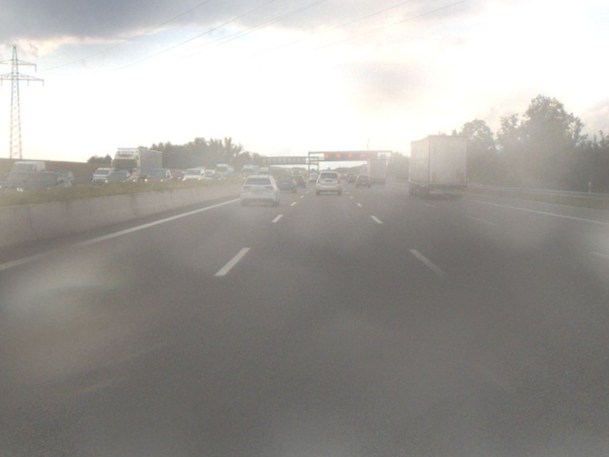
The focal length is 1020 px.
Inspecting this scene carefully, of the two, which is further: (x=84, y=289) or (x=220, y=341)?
(x=84, y=289)

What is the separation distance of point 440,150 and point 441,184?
81.0 inches

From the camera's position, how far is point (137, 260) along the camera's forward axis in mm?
18714

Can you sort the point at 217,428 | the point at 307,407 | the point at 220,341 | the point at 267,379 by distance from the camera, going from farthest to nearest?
the point at 220,341 > the point at 267,379 > the point at 307,407 > the point at 217,428

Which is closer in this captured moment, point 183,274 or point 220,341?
point 220,341

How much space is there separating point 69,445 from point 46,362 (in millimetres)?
2511

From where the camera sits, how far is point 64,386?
301 inches

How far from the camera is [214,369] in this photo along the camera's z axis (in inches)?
321

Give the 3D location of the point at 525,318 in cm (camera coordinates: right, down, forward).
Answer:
(246, 95, 1134)

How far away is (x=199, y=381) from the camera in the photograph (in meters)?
7.76

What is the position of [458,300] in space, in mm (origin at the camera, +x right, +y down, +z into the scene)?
(1917, 854, 12697)

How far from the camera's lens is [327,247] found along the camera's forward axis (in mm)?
21958

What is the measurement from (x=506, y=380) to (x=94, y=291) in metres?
7.48

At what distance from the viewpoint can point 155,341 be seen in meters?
9.61

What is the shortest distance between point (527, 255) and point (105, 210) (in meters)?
15.0

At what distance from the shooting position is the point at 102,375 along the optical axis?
8.06m

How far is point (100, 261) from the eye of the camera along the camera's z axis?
60.3ft

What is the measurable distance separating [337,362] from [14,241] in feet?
47.0

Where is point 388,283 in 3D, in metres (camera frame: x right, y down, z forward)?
(1.21, 0.76, 14.82)

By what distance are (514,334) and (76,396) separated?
457cm

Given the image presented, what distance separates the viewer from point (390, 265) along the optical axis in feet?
58.1

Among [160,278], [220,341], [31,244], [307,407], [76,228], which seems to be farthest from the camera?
[76,228]

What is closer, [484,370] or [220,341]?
[484,370]
